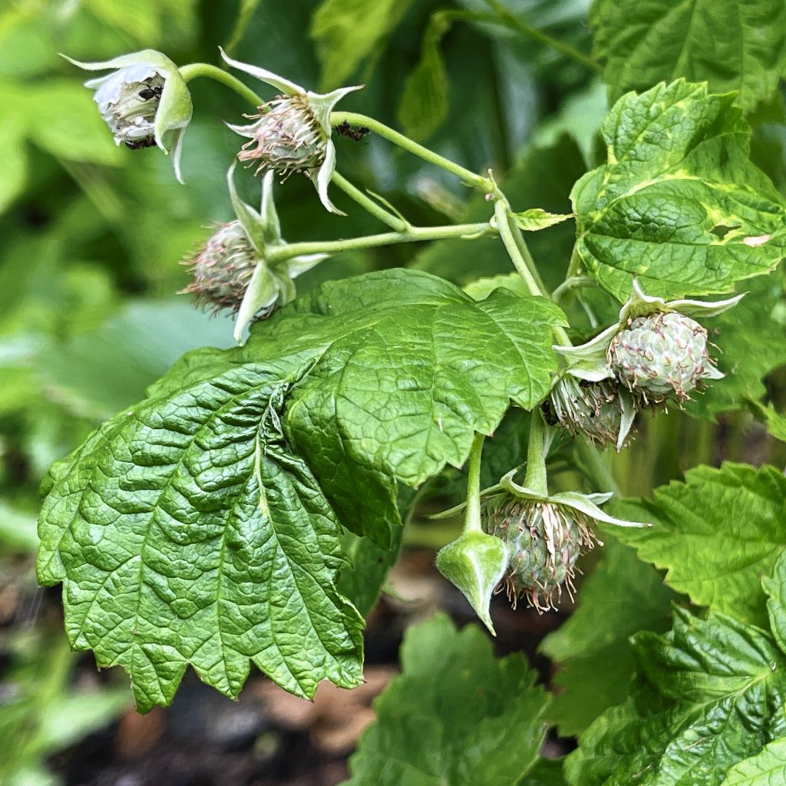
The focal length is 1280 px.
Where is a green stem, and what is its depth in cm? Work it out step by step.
Location: (375, 240)
Edges: (267, 255), (489, 226)
Apparent span = sqrt((489 - 267)**2 + (255 - 226)**2) = 224 px
True span ~ 2.7 cm
Distance = focal length * true span / apparent span = 1280 * 2.7 / 224 = 15.4 cm
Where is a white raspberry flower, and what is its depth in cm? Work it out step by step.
Location: (142, 101)
Edges: (64, 56), (182, 182)
Apparent span = sqrt((182 - 64)**2 + (182 - 56)**2) = 173 px
True span ~ 2.0 cm
Distance = focal length * true span / apparent span = 1280 * 2.0 / 173 = 14.8 cm
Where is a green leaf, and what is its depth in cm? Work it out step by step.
Location: (277, 478)
Edges: (73, 643), (510, 293)
Apparent span = sqrt((510 - 73)**2 + (643 - 293)**2) = 560 px
True span ~ 6.3 cm
Distance = focal length * true span / apparent span = 1280 * 6.3 / 560 = 14.4 cm
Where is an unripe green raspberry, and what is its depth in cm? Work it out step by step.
Location: (538, 546)
Edges: (516, 497), (559, 597)
Apparent span = sqrt((559 - 516)**2 + (597 - 497)**2) = 109 px
True span ~ 1.2 cm
Distance = focal length * true span / apparent span = 1280 * 1.2 / 109 = 14.1 cm
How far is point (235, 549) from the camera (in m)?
0.145
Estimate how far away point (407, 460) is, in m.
0.133
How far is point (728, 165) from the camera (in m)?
0.155
